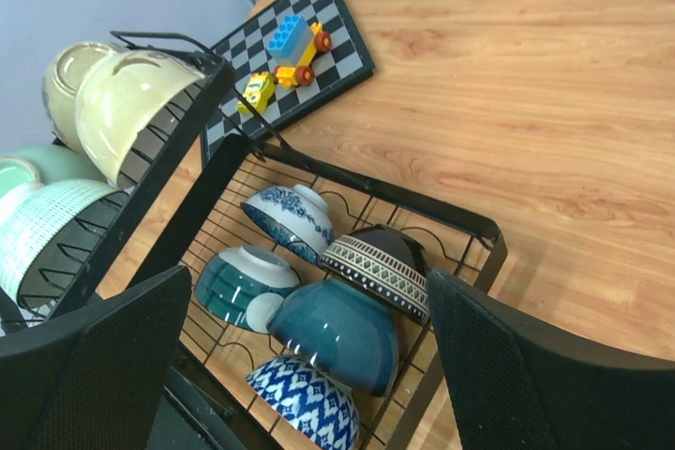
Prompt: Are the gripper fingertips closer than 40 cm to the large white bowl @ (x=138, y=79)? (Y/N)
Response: Y

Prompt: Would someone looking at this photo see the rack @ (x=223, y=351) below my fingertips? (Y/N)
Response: Y

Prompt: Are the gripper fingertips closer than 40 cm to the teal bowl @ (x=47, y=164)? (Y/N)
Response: Y

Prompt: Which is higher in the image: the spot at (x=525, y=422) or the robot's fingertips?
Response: the robot's fingertips

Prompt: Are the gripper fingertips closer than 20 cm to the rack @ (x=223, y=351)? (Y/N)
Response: N

